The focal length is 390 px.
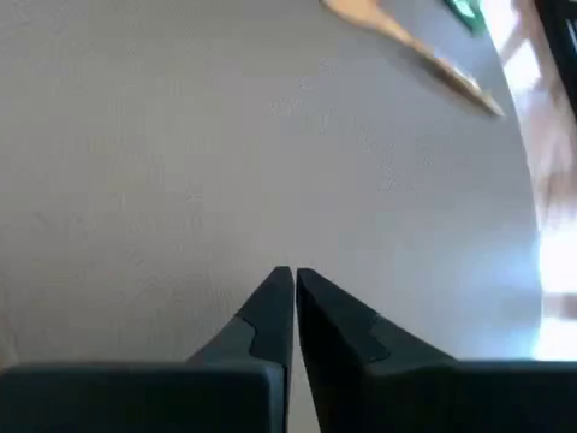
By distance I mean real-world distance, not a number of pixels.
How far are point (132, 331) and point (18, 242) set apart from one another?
3.5cm

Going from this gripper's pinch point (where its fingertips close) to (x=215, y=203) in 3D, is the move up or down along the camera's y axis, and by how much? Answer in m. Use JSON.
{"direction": "up", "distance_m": 0.024}

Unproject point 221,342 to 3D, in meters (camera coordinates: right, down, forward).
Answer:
(-0.011, 0.021, 0.063)

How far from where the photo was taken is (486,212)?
262mm

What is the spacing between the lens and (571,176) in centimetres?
43.3

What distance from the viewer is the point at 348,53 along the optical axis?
181 mm

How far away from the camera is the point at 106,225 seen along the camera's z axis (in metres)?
0.10

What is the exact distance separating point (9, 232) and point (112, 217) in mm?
23

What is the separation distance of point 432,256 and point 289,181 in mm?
103

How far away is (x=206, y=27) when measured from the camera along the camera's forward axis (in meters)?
0.13

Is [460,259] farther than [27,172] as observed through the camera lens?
Yes

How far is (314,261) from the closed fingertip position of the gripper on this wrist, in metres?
0.04

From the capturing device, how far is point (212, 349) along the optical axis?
0.200ft

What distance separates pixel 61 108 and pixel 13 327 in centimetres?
5.3

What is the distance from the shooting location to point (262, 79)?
0.14m

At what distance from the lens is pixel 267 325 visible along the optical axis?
0.228 feet

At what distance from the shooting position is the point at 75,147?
95 mm

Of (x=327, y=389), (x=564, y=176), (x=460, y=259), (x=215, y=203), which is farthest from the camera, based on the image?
(x=564, y=176)

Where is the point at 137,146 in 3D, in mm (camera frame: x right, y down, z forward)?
(-42, -20, 106)

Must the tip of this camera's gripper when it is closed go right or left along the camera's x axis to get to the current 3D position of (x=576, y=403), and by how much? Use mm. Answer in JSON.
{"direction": "right", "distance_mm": 23}

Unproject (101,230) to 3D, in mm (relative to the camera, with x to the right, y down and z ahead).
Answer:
(-48, 4, 96)

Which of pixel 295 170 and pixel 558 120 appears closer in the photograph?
pixel 295 170

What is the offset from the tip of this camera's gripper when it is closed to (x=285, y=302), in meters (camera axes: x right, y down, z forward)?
(-0.004, -0.002, -0.029)

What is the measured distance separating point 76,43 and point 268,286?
0.08 meters

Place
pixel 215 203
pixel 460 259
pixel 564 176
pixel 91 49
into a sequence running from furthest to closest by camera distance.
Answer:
pixel 564 176 → pixel 460 259 → pixel 215 203 → pixel 91 49

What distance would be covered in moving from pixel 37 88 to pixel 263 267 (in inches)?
3.21

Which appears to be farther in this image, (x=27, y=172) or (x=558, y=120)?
(x=558, y=120)
